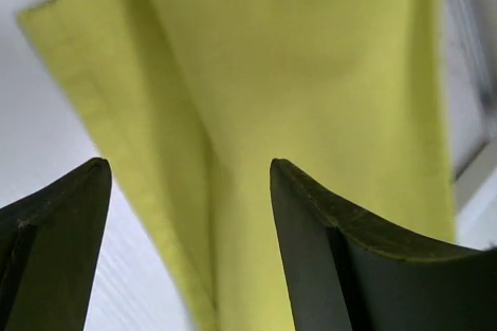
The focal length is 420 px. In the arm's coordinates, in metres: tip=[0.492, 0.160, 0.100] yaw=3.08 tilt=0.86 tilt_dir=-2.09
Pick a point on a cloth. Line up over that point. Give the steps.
Cloth: pixel (267, 33)
Where the gripper would land: (127, 135)
Offset right in the picture ≈ 0.076 m
Offset up in the picture ≈ 0.053 m
Picture right, in the arm's axes = (cos(yaw), sin(yaw)) = (cos(3.08), sin(3.08)) = (-0.998, 0.062)
Picture up, in the arm's axes = (-sin(yaw), cos(yaw)) = (-0.062, -0.998)
Move = offset right × picture right + offset up × picture up = 0.076 × (-0.998, 0.062) + 0.053 × (-0.062, -0.998) = (-0.079, -0.048) m
Target = tip + move = (0.492, 0.160) + (-0.079, -0.048) = (0.413, 0.112) m
Distance to move = √((-0.079)² + (-0.048)²) = 0.092 m
Lined up before moving (within 0.02 m)? 0.092 ≥ 0.02, so no
